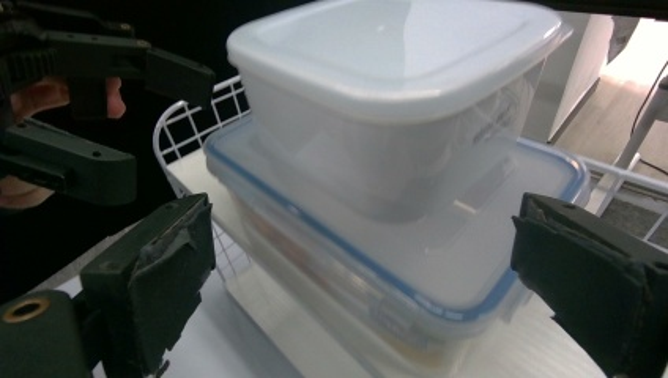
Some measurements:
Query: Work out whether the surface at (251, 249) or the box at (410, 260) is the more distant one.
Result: surface at (251, 249)
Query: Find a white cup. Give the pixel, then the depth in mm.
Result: not found
